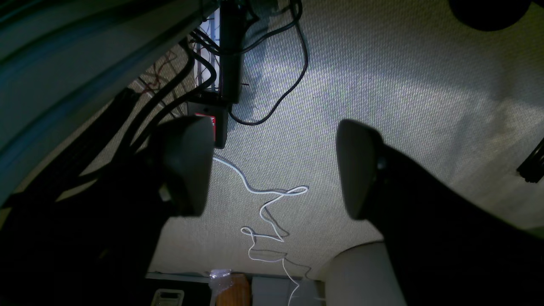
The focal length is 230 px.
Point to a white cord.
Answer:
(270,202)

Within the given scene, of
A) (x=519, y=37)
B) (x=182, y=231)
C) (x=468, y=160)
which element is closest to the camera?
(x=519, y=37)

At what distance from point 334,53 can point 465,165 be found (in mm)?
588

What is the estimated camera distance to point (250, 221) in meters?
0.958

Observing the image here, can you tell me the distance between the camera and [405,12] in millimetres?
487

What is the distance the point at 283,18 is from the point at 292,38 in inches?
1.80

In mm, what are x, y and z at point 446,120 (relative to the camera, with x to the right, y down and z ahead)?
(487, -92, 648)

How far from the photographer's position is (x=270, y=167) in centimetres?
77.2

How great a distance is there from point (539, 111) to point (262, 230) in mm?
964

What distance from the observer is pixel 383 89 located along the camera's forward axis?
1.954 feet

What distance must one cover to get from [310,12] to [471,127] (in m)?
0.563

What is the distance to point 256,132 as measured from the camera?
0.688m

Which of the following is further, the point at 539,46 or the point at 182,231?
the point at 182,231

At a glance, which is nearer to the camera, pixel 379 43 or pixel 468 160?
pixel 379 43

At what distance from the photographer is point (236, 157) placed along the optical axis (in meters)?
0.749

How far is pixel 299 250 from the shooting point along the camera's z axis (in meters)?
1.094

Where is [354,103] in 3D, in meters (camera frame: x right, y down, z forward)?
(0.218, -0.134, 0.622)

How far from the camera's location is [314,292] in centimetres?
121.5
